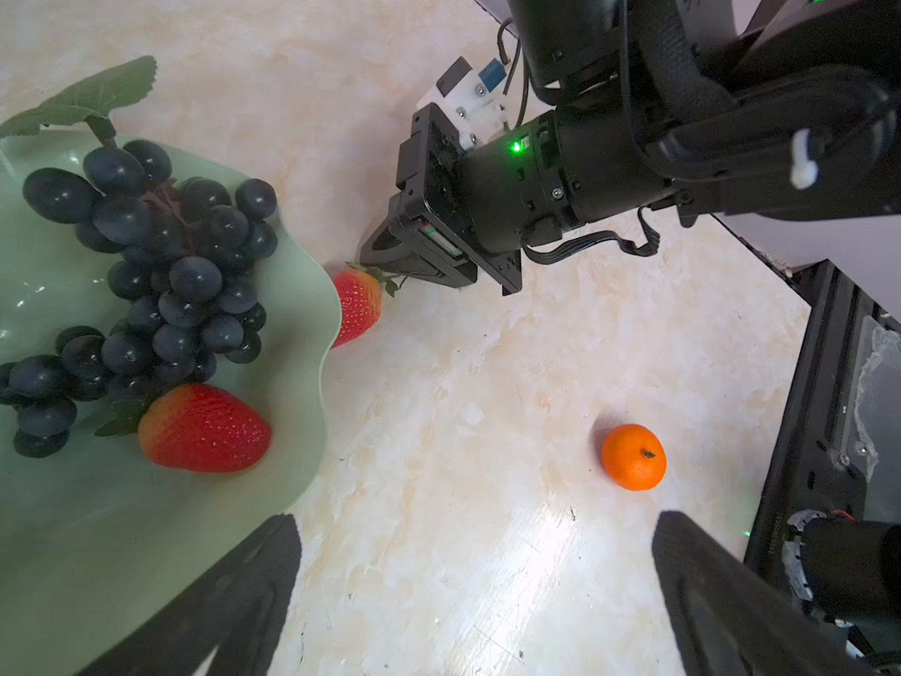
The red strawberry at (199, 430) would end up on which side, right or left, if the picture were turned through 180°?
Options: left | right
right

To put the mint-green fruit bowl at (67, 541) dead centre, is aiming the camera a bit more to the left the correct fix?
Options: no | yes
yes

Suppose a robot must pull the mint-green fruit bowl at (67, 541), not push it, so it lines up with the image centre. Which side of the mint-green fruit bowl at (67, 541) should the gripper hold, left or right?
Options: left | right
right

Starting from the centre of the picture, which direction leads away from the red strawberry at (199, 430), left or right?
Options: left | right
right

